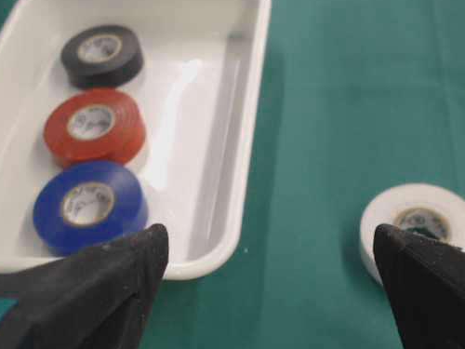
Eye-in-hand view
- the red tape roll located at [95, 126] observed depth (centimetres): 46
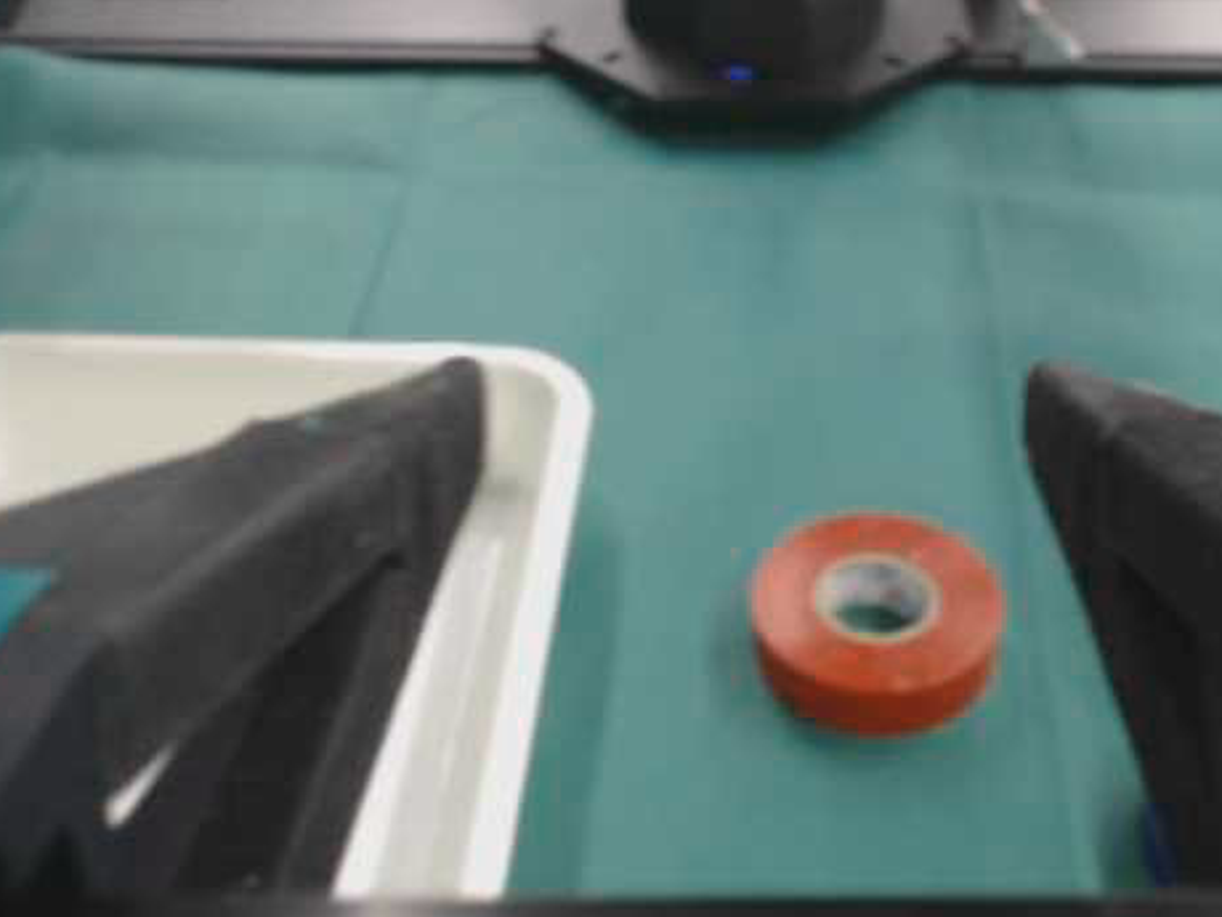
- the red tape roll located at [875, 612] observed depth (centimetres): 52
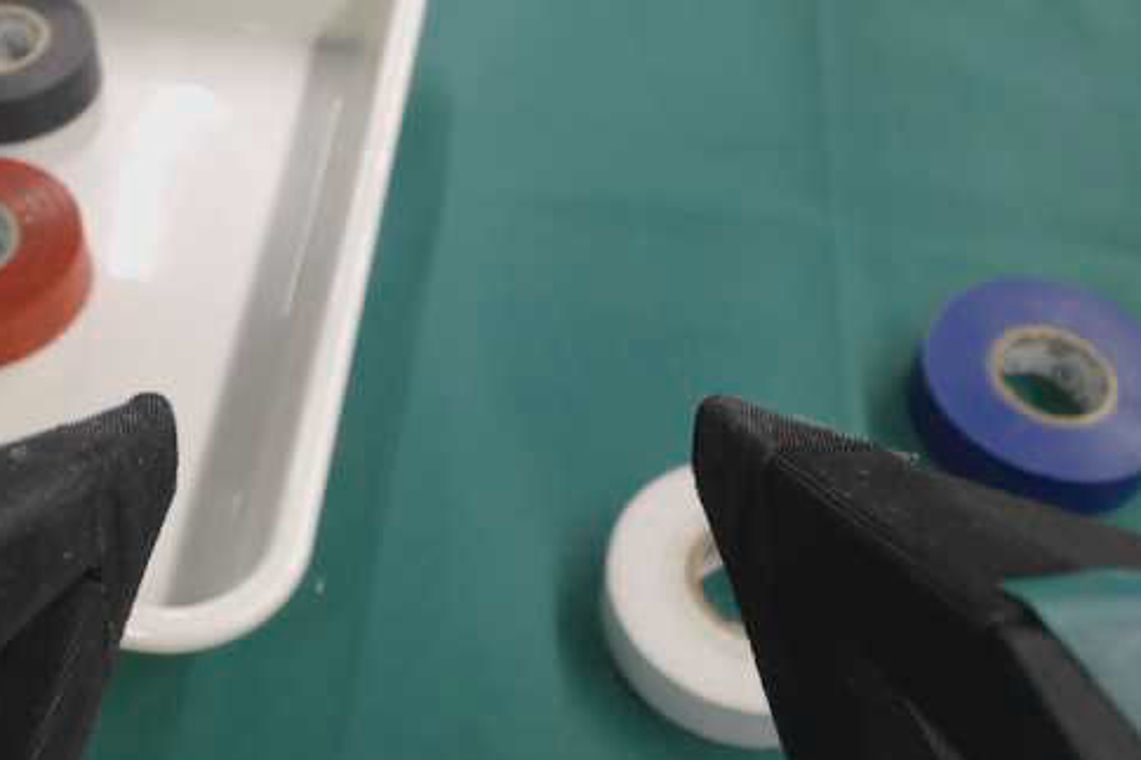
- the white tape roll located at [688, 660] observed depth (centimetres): 36
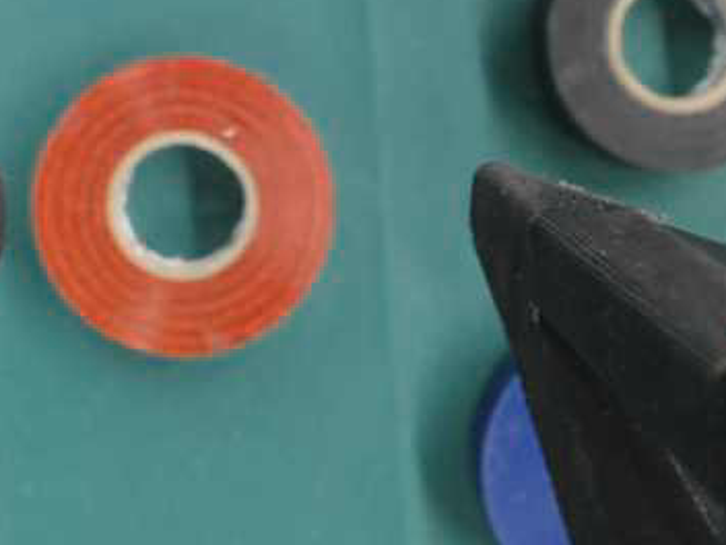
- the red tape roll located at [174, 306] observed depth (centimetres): 33
